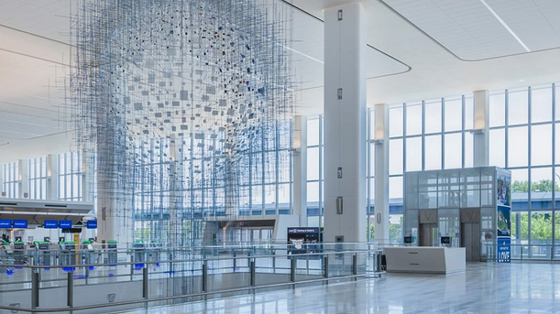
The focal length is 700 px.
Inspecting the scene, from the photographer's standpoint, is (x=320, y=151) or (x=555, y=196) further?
(x=320, y=151)

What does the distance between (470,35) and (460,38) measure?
0.54 m

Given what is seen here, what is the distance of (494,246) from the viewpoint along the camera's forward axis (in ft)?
89.0

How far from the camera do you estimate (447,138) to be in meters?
36.3

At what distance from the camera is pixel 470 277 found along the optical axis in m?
17.9

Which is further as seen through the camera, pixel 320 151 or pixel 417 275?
pixel 320 151

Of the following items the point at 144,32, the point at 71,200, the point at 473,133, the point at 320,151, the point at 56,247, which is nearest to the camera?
the point at 144,32

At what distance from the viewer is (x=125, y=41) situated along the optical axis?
37.3ft

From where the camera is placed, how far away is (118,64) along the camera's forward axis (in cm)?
1121

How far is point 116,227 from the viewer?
32121 mm

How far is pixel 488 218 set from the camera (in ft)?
90.3

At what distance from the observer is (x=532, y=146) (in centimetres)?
3340

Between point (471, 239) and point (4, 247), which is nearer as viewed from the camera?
point (4, 247)

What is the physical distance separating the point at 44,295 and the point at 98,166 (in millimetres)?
2711

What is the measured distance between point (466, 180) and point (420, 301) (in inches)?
673

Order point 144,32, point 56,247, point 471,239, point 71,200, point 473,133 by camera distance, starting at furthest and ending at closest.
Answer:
point 71,200, point 473,133, point 471,239, point 56,247, point 144,32

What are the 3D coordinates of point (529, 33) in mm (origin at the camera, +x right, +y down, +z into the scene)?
(8331, -4130, 23073)

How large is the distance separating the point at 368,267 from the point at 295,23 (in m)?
8.32

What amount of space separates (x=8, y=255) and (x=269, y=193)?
5056 mm

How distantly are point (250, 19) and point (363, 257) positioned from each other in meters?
7.70

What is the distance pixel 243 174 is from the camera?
12702 millimetres

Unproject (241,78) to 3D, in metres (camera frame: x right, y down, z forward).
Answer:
(-0.66, -1.34, 11.91)

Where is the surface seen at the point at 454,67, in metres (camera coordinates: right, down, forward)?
(7.15, -3.69, 28.49)
